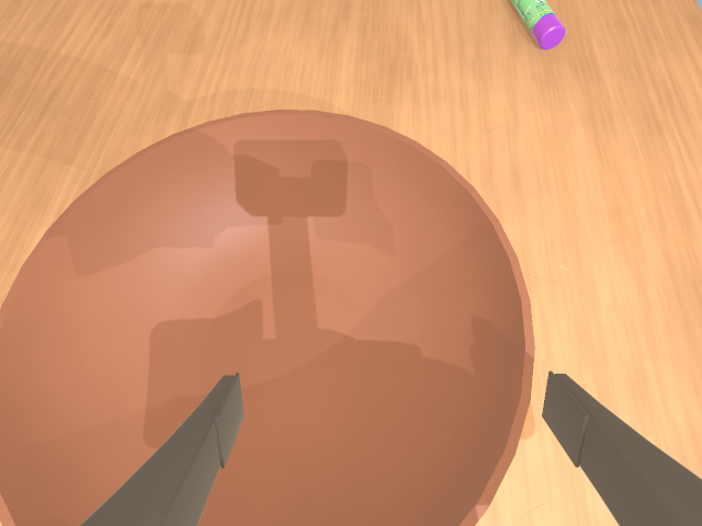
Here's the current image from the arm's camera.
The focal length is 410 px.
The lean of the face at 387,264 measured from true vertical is 59 deg.
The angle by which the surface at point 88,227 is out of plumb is 12 deg.
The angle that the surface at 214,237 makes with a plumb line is 53 deg.
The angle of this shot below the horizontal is 63 deg.
